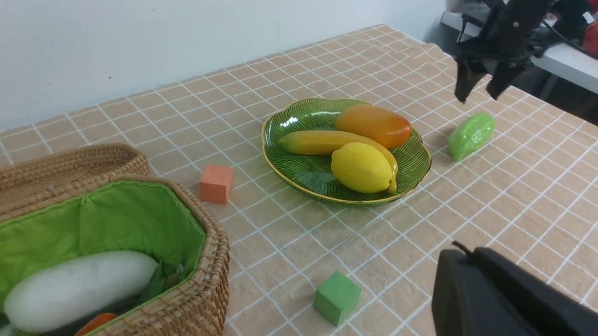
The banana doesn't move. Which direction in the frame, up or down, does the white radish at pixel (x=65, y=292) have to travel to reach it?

Up

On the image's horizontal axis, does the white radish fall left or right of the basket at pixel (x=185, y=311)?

Left

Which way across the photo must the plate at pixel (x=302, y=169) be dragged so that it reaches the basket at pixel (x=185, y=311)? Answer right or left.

Left

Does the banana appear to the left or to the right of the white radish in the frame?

Right

